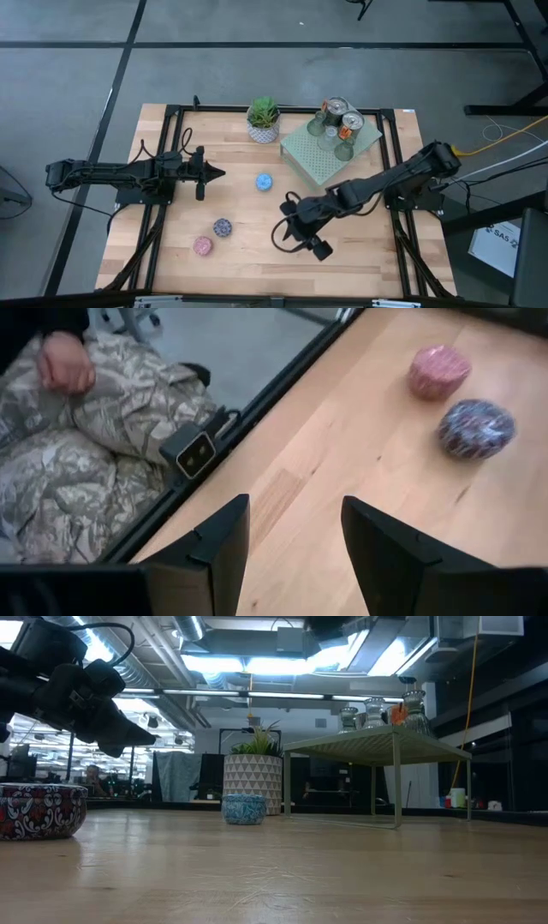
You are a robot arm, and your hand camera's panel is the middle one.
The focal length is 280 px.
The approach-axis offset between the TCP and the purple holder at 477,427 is 17 centimetres.
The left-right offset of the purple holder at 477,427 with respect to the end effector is 19 centimetres to the right.
